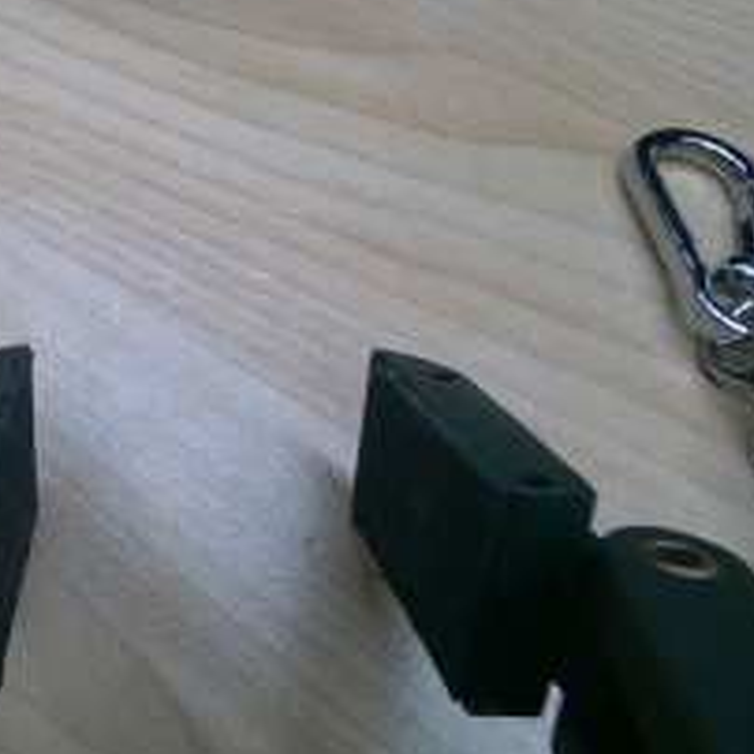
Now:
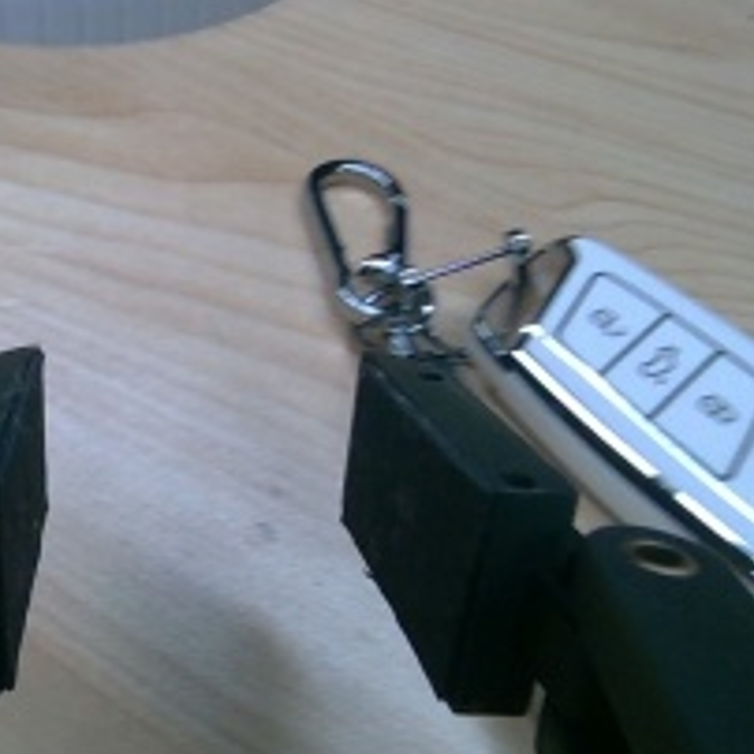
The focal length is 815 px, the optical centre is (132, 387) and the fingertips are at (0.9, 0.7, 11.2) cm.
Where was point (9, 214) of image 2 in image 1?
[250, 164]
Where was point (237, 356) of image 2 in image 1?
[555, 373]
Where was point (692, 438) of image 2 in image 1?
out of view
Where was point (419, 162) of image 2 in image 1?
out of view
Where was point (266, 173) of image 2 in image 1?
[570, 139]
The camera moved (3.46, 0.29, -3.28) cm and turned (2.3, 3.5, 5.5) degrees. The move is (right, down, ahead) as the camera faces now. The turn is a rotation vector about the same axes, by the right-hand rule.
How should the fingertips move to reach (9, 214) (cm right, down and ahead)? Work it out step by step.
In image 1: (250, 164)
Lens distortion: small
Corrected for the turn = (250, 164) rotated by (-2.3, -3.5, -5.5) degrees = (179, 192)
Disparity in x = 179 − 9 = 170 px
Pixels from centre = 179 − 132 = 47 px
Depth = (focal length × move right − pixels from centre × move ahead) ÷ disparity = (815 × 3.46 − 47 × (-3.28)) ÷ 170 = (2819.9 − (-154.16)) ÷ 170 = 2974.06 ÷ 170 = 17.5 cm
Right of the camera = (x − centre x) × depth ÷ focal length = (9 − 132) × 17.5 ÷ 815 = -2.6 cm
Down from the camera = (y − centre y) × depth ÷ focal length = (214 − 387) × 17.5 ÷ 815 = -3.7 cm
From the fingertips = (right, down, depth) − fingertips = (-2.6, -3.7, 17.5) − (0.9, 0.7, 11.2) = (-3.5, -4.4, 6.3) cm
If I closed now, would that point be between the fingertips? no
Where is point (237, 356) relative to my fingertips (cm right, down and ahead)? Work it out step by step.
In image 1: (555, 373)
Lens distortion: small
Corrected for the turn = (555, 373) rotated by (-2.3, -3.5, -5.5) degrees = (492, 369)
Disparity in x = 492 − 237 = 255 px
Pixels from centre = 492 − 132 = 360 px
Depth = (focal length × move right − pixels from centre × move ahead) ÷ disparity = (815 × 3.46 − 360 × (-3.28)) ÷ 255 = (2819.9 − (-1180.8)) ÷ 255 = 4000.7 ÷ 255 = 15.7 cm
Right of the camera = (x − centre x) × depth ÷ focal length = (237 − 132) × 15.7 ÷ 815 = 2.0 cm
Down from the camera = (y − centre y) × depth ÷ focal length = (356 − 387) × 15.7 ÷ 815 = -0.6 cm
From the fingertips = (right, down, depth) − fingertips = (2.0, -0.6, 15.7) − (0.9, 0.7, 11.2) = (1.1, -1.3, 4.5) cm
If I closed now, would that point be between the fingertips? no
